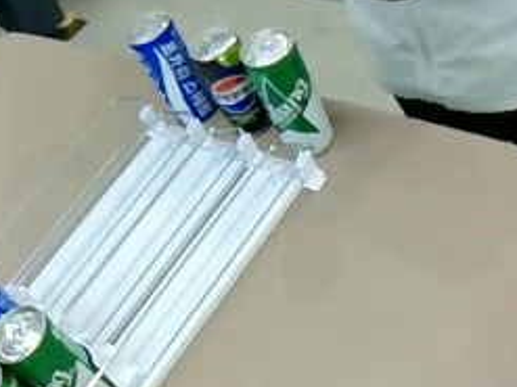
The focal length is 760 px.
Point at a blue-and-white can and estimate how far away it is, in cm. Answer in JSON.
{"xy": [158, 44], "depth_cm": 77.2}
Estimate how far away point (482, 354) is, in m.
0.560
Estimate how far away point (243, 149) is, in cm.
76.4
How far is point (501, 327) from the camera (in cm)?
56.6
